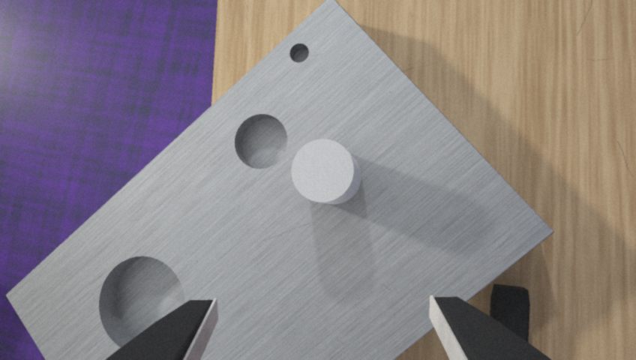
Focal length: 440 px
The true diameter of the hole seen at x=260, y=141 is 1.0 inches.
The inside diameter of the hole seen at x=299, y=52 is 0.4 inches.
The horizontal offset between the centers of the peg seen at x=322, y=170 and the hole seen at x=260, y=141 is 1.5 inches.
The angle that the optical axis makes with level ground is 78 degrees.
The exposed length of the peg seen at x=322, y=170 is 1.1 inches.
